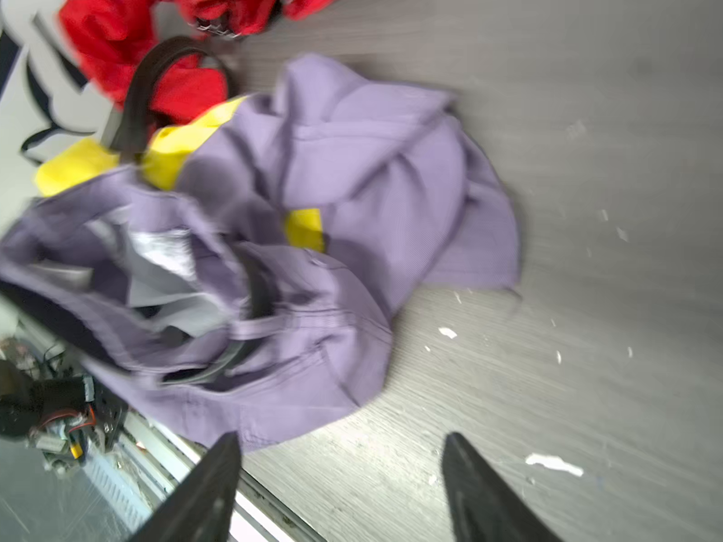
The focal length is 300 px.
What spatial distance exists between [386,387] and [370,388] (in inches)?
1.30

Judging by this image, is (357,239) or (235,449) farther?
(357,239)

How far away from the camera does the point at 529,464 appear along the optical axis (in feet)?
0.761

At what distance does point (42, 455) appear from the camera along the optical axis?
479 mm

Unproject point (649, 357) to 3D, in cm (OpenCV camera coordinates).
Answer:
(19.6, 5.5, 21.8)

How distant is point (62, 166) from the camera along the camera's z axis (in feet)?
1.009

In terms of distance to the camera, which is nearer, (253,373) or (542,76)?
(253,373)

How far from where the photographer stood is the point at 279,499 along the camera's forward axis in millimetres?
309

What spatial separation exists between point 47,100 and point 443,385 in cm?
82.4

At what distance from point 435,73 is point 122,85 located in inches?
19.19

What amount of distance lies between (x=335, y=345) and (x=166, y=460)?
32.7 centimetres

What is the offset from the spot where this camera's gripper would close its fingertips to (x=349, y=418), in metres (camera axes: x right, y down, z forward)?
(-0.009, 0.082, 0.199)

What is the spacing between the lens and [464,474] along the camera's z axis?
87mm

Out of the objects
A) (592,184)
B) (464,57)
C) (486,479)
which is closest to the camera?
(486,479)

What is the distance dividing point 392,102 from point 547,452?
0.937 ft

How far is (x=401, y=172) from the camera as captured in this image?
25.2 cm

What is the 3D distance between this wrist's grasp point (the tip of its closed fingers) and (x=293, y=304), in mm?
133

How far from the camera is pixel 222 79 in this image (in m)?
0.435

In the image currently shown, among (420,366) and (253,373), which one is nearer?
(253,373)

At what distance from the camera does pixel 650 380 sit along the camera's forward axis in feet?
0.707

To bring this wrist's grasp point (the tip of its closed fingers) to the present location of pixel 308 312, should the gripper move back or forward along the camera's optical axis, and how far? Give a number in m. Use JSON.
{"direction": "forward", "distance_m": 0.119}

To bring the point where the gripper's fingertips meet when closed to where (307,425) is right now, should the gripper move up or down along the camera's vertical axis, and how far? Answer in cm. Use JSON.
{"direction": "down", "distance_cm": 6.3}

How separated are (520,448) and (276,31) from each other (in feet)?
1.844

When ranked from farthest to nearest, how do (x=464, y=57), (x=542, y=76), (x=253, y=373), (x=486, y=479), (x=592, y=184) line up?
(x=464, y=57) → (x=542, y=76) → (x=592, y=184) → (x=253, y=373) → (x=486, y=479)

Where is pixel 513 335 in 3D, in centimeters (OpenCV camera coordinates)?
(12.2, 4.9, 25.2)

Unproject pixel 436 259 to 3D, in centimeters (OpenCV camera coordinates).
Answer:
(6.4, -0.9, 26.8)

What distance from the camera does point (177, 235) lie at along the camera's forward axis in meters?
0.200
